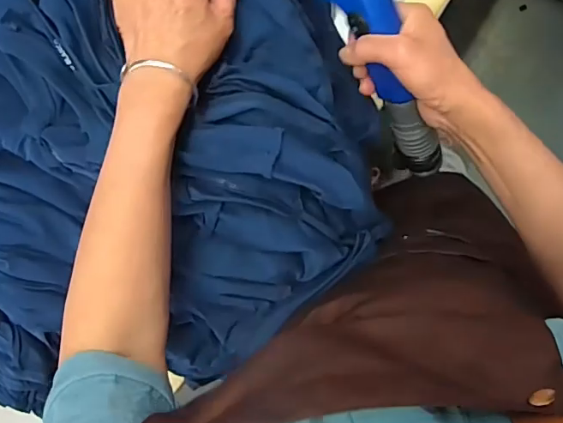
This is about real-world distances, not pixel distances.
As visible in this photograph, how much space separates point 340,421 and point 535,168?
0.231 m

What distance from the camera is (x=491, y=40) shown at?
1.148 meters

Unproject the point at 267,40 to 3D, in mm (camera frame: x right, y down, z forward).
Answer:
(-11, -145, 432)

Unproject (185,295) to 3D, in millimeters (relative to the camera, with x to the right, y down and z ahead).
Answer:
(-80, 73, 440)

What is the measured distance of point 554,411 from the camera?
8.64 inches

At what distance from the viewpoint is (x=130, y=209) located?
354mm

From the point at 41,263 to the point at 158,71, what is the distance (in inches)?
9.32

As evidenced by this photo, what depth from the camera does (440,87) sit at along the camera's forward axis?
37.1 cm

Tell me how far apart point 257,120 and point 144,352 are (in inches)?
7.86

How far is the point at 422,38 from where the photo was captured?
0.372m

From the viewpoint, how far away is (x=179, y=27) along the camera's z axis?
358mm

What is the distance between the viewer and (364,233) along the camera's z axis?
492 millimetres

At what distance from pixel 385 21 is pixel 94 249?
0.910 ft

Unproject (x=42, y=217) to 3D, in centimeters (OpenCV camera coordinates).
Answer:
(-24.0, 1.5, 49.6)

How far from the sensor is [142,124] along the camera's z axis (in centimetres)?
35.5

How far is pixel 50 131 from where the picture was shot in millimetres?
441
